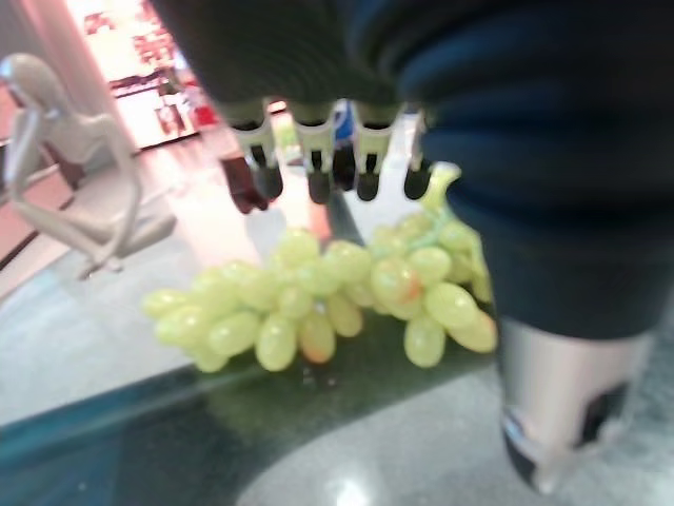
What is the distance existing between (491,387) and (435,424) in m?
0.04

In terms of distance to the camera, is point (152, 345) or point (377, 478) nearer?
point (377, 478)

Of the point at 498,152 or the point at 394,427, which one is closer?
the point at 498,152

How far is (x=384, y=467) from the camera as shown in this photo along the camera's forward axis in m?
0.15

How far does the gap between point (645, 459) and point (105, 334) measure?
362 mm

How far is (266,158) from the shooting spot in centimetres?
13.9

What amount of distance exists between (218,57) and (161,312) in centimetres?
17.2

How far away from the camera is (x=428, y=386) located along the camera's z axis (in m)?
0.17

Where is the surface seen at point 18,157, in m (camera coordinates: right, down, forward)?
(-0.301, -0.107, 0.307)

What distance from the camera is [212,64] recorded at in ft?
0.25

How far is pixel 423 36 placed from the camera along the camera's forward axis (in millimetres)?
49

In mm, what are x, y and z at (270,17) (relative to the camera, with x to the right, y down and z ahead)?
(-14, -49, 63)

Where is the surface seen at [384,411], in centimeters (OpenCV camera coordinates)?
(2.2, 7.1, 16.9)

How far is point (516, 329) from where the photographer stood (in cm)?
6.3

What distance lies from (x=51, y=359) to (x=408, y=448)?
0.30 m

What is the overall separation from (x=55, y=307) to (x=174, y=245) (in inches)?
4.99

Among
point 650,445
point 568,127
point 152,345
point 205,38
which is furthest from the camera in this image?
point 152,345

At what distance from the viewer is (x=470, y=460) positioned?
141 mm

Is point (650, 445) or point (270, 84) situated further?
point (650, 445)

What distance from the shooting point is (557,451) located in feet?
0.23

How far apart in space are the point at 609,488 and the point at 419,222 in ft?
0.48

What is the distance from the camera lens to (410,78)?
0.06 metres

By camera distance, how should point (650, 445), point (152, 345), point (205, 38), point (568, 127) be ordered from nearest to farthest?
point (568, 127) → point (205, 38) → point (650, 445) → point (152, 345)
